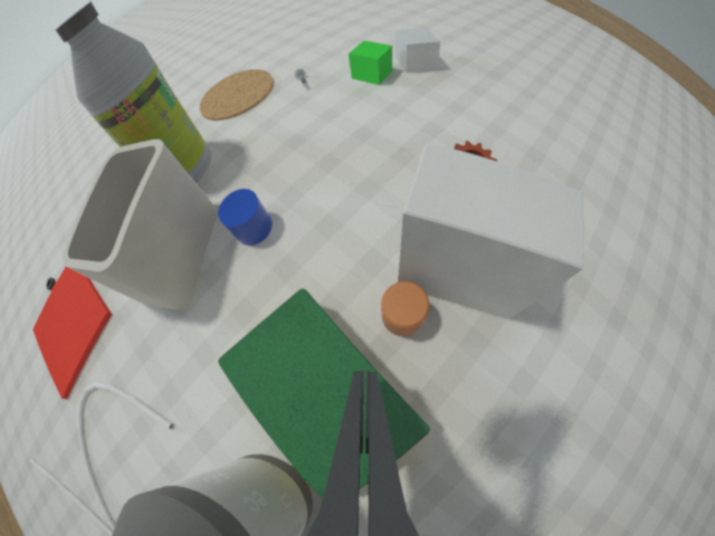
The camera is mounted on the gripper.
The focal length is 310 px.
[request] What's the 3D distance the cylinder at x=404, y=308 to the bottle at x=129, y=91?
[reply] 224 mm.
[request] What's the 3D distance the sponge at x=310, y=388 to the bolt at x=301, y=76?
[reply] 288 mm.
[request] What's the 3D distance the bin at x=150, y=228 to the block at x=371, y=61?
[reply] 234 mm.
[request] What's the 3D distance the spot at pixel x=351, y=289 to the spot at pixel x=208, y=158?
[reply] 180 mm.
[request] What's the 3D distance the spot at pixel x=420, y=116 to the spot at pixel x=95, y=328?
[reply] 336 mm.
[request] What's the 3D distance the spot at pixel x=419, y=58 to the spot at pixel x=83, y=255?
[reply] 334 mm.
